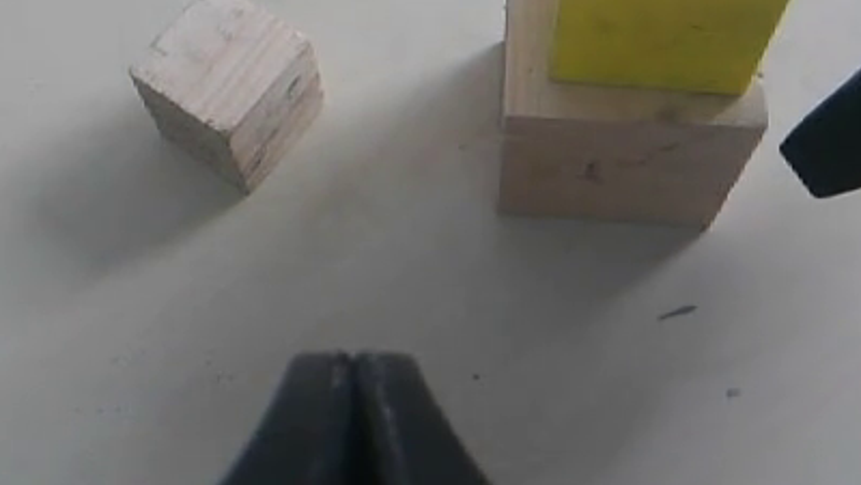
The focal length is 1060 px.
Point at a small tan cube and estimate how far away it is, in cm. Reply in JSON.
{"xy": [229, 80], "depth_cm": 38.5}
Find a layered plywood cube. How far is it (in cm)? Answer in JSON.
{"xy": [605, 154], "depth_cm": 35.2}
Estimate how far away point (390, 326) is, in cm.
38.9
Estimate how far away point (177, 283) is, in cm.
40.4
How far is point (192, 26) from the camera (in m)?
0.397
